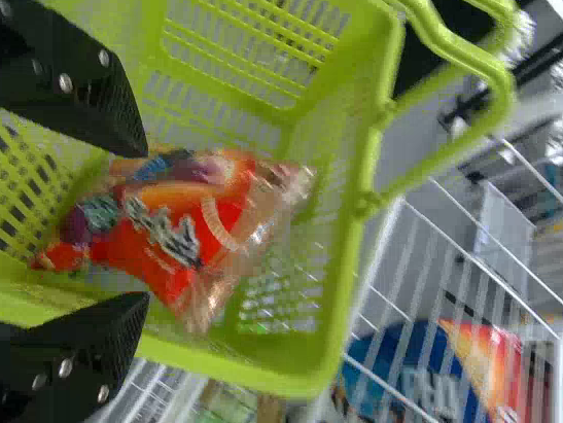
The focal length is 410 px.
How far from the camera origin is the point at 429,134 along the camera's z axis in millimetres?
2153

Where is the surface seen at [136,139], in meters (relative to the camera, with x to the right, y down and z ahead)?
(-0.058, -0.029, 0.166)

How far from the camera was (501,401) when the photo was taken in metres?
0.359

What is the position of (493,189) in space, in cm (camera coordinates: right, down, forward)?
(113.4, -11.6, 212.8)

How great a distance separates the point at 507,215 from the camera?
2091 millimetres

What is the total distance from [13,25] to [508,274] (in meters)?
2.167

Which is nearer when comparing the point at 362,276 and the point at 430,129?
the point at 362,276

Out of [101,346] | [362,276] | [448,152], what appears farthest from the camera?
[362,276]

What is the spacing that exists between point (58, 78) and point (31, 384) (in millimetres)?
82

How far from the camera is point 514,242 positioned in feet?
6.635

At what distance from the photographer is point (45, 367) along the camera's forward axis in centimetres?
10.6

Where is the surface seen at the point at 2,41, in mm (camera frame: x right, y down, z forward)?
(-71, -43, 106)

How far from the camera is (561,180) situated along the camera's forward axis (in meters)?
2.279

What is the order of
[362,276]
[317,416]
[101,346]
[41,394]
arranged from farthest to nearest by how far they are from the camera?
[317,416], [362,276], [101,346], [41,394]

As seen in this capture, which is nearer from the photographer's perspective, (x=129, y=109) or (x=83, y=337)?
(x=83, y=337)

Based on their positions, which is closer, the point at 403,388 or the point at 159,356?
the point at 159,356

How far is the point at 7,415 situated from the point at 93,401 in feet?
0.100

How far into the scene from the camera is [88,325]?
0.427 ft

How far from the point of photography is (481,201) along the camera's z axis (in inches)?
84.39

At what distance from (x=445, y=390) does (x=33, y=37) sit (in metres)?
0.396

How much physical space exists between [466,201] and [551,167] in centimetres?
79.8

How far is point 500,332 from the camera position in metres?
0.390

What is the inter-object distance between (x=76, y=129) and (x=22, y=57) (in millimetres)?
42
